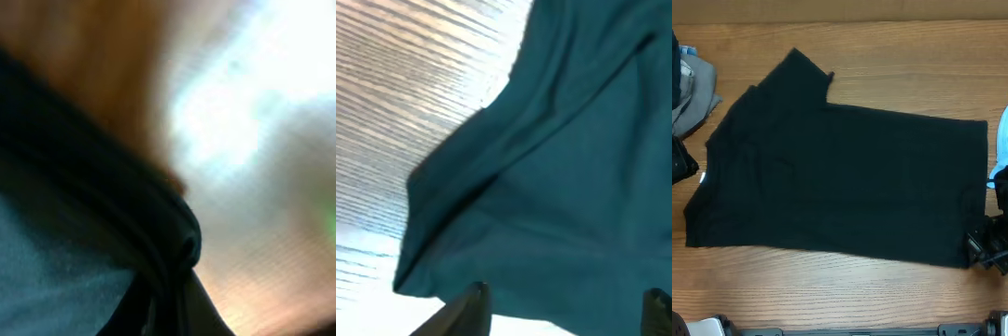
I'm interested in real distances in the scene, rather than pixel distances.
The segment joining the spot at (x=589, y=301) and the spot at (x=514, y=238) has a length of 8.5 cm.
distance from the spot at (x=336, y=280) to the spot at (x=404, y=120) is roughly 12.1 cm
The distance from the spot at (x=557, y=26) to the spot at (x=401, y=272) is 20.0 cm.
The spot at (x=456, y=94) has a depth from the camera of 24.0 cm.
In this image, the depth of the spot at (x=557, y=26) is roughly 23.2 cm.
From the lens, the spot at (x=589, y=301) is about 27.4 cm away.
